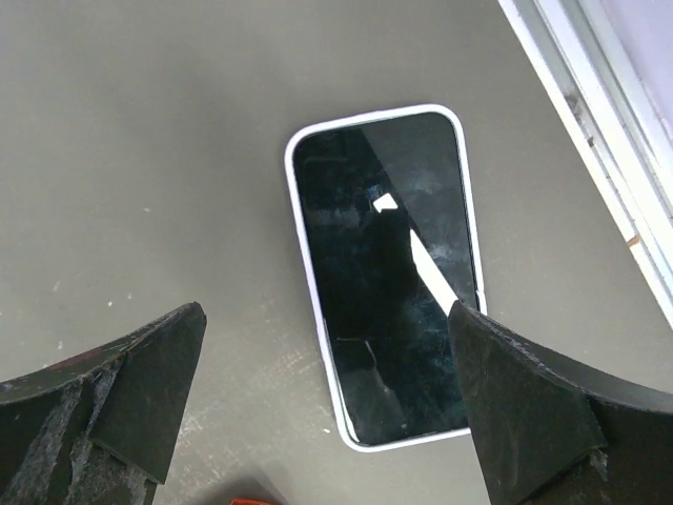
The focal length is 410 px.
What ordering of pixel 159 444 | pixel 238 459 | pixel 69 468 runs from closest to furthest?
pixel 69 468 → pixel 159 444 → pixel 238 459

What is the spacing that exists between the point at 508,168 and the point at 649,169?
0.235 feet

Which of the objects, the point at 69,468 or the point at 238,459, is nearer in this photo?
the point at 69,468

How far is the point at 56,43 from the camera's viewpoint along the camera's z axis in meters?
0.17

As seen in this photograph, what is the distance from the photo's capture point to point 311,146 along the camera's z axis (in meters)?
0.18

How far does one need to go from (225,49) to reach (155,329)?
0.406 ft

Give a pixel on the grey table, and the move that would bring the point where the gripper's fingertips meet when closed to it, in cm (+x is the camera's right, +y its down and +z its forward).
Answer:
[159,158], offset (-7.4, -6.3, 3.2)

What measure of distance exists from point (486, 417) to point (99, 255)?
0.17 meters

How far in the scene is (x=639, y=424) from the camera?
0.06 m

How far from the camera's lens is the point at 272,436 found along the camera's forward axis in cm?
20.5

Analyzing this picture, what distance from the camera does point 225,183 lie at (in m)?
0.18

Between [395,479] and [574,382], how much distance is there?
16.0 cm

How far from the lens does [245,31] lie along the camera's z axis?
0.17m

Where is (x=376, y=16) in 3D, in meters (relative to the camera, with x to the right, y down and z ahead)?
(0.017, -0.101, 0.173)

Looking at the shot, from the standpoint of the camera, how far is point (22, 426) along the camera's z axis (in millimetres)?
62

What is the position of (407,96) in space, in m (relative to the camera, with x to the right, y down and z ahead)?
(0.031, -0.069, 0.178)

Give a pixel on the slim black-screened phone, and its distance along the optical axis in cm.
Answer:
(384, 278), 18.5 cm

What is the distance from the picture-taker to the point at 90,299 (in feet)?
0.63
